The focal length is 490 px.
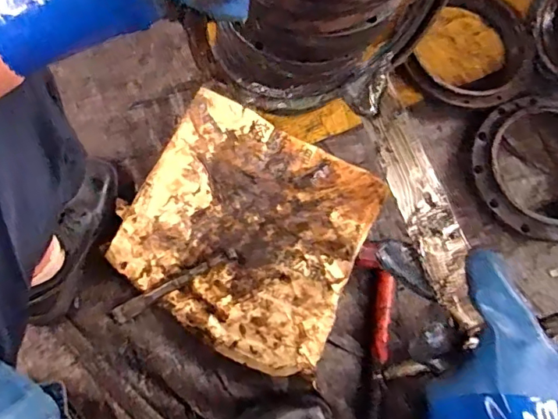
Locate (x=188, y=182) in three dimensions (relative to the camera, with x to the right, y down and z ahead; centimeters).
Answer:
(-14.5, -4.4, 76.9)

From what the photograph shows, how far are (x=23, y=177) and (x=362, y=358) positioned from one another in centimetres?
56.8

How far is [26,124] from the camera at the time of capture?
0.367m

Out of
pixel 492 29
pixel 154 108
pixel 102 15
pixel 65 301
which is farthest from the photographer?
pixel 492 29

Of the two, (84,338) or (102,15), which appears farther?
(84,338)

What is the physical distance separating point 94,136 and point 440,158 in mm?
594

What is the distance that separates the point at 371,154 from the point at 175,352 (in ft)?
1.483

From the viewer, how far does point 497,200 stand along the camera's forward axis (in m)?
0.824

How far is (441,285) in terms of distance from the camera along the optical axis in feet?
1.184

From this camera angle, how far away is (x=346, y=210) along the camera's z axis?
29.96 inches

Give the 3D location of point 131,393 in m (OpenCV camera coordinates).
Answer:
(-0.219, 0.270, 0.726)

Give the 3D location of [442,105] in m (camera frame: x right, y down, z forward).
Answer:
(0.279, -0.181, 0.859)

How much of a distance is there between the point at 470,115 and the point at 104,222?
64.6 centimetres

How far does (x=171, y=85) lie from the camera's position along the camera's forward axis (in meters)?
0.834

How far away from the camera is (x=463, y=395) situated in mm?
313

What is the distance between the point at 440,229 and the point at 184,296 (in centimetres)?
49.2

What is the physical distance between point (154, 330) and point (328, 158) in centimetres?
38.6

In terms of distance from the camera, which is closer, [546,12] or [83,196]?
[83,196]

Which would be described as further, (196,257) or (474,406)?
(196,257)

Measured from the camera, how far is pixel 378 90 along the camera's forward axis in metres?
0.405

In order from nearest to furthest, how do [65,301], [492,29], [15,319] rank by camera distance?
[15,319] < [65,301] < [492,29]

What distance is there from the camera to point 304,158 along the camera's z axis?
81.0cm

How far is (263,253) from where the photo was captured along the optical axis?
2.552 feet
